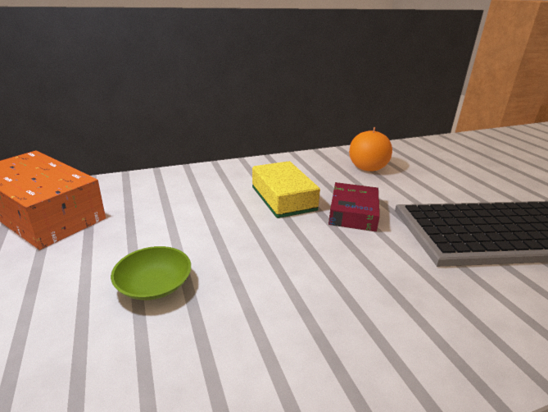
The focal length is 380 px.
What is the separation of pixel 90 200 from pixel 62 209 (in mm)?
38

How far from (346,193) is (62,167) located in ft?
1.344

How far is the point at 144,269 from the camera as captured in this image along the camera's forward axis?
435 millimetres

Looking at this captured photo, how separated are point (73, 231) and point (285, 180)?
0.300 metres

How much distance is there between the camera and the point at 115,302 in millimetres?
396

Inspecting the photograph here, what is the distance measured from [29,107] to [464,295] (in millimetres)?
922

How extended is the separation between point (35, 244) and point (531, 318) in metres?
0.566

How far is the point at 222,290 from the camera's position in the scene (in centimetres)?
41.9

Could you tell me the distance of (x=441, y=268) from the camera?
46.6 cm

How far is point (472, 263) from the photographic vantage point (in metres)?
0.470

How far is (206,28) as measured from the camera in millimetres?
895

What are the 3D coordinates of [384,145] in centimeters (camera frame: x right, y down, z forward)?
(19.1, -10.4, 66.2)

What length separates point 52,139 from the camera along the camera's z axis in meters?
0.889

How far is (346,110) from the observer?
1146mm

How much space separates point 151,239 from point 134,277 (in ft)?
0.264

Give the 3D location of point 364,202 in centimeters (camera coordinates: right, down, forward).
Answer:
(12.9, -0.5, 54.7)

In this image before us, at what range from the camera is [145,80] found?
0.901 meters

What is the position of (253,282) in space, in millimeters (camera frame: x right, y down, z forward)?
(-23, 86, 431)
